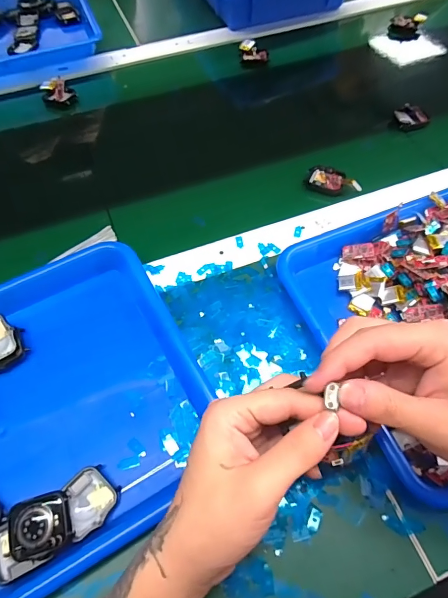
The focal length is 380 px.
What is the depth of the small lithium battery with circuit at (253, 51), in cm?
61.1
